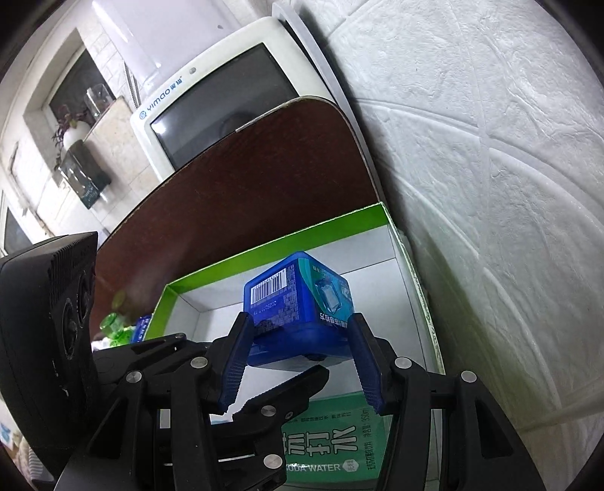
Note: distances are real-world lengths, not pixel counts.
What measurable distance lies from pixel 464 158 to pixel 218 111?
0.759ft

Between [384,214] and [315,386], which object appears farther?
[384,214]

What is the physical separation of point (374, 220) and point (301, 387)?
5.66 inches

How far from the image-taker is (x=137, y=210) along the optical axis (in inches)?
8.35

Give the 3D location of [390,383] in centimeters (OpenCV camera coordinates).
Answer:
(3.1, 4.3, 6.8)

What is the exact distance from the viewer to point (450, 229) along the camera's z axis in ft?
0.46

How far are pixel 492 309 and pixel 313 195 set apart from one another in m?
0.18

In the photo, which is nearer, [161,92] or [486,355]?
[486,355]

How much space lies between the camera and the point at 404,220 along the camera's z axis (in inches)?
9.89

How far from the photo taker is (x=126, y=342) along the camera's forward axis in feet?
1.02

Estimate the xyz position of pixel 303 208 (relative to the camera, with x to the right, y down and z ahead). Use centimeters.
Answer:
(0.3, -5.0, 22.6)

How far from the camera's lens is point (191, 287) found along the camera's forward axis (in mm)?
271

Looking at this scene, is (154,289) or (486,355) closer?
(486,355)

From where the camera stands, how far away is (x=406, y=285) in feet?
0.63

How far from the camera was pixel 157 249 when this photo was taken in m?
0.25

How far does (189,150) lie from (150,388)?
24.1 centimetres

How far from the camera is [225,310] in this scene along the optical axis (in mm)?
288

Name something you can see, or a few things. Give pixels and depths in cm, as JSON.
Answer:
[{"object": "blue case", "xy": [298, 306], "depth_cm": 11.0}]
